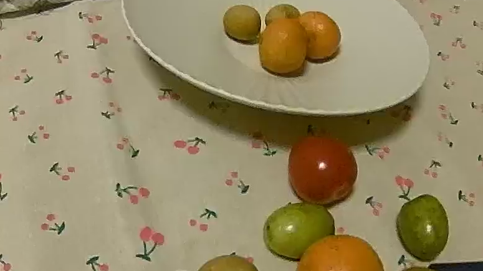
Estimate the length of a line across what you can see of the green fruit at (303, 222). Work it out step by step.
Real size ~ 3.3 cm
Opposite edges: (269, 248), (324, 207)
Size in the image = sqrt((324 - 269)**2 + (248 - 207)**2) = 69 px
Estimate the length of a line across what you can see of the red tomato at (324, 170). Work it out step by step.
Real size ~ 3.7 cm
Opposite edges: (288, 168), (356, 172)
Size in the image = sqrt((356 - 288)**2 + (172 - 168)**2) = 68 px
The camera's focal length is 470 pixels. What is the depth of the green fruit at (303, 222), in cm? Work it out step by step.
Distance = focal length * real size / size in the image = 470 * 3.3 / 69 = 22.5 cm
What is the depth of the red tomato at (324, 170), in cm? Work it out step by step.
Distance = focal length * real size / size in the image = 470 * 3.7 / 68 = 25.6 cm
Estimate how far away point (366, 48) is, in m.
0.32
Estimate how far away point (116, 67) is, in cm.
29.0
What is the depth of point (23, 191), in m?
0.22
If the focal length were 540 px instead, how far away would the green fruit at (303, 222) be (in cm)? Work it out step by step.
Distance = focal length * real size / size in the image = 540 * 3.3 / 69 = 25.8 cm
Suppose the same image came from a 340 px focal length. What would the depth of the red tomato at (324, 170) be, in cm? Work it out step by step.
Distance = focal length * real size / size in the image = 340 * 3.7 / 68 = 18.5 cm
